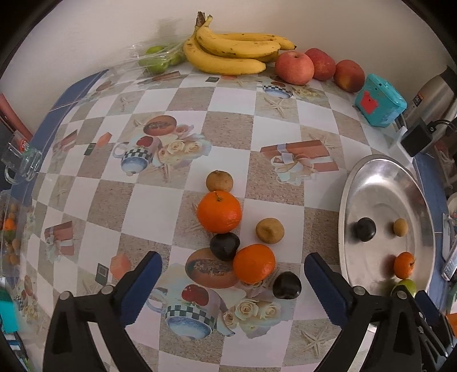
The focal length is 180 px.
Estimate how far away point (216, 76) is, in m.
0.261
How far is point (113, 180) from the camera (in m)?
0.193
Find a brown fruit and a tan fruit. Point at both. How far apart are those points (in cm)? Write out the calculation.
Brown fruit: at (218, 180), depth ≈ 16.8 cm
Tan fruit: at (268, 230), depth ≈ 15.3 cm
Offset across the image ≈ 6.6 cm
Depth offset = 16.8 - 15.3 = 1.5 cm
Distance = sqrt(offset across the image^2 + depth offset^2) = sqrt(6.6^2 + 1.5^2) = 6.8 cm
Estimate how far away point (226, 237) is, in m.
0.155
